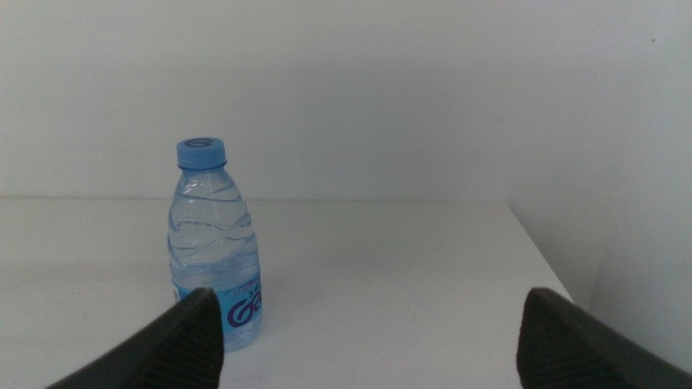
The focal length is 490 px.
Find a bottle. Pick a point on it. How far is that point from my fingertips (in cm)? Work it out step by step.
Where the fingertips would meet: at (369, 329), depth ~ 11.9 cm
Bottle: at (212, 239), depth ~ 34.3 cm
Ahead = object depth - fingertip depth = 34.3 - 11.9 = 22.4 cm
Right of the fingertips ~ -9.6 cm
Down from the fingertips ~ -0.3 cm
Total distance = sqrt(ahead**2 + right**2 + down**2) = sqrt(22.4**2 + (-9.6)**2 + (-0.3)**2) = 24.4 cm
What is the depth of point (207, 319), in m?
0.107
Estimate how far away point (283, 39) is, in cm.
56.4
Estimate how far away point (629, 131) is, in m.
0.609
